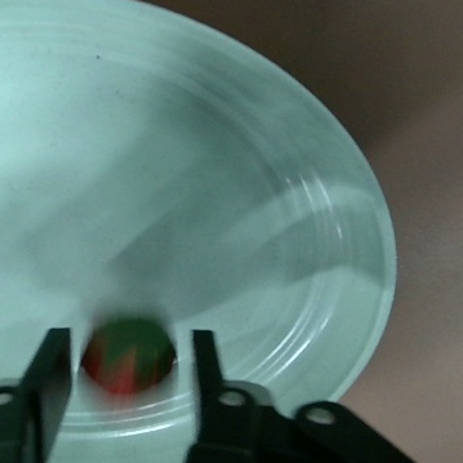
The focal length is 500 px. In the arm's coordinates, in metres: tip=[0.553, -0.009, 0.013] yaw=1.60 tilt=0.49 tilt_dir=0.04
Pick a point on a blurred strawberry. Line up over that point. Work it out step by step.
Blurred strawberry: pixel (128, 354)
Going straight down, the gripper lands at: (129, 357)
Error right in the picture ≈ 0.000 m
Error up in the picture ≈ 0.015 m
Picture right, in the arm's axes = (cos(yaw), sin(yaw)) = (cos(1.60), sin(1.60)) = (-0.029, 1.000)
Picture up, in the arm's axes = (-sin(yaw), cos(yaw)) = (-1.000, -0.029)
Move = error right × picture right + error up × picture up = 0.000 × (-0.029, 1.000) + 0.015 × (-1.000, -0.029) = (-0.015, 0.000) m
New position = tip + move = (0.553, -0.009) + (-0.015, 0.000) = (0.538, -0.009) m
Length of the move = √((-0.015)² + 0.000²) = 0.015 m
Lined up before moving (within 0.02 m)? 0.015 < 0.02, so yes
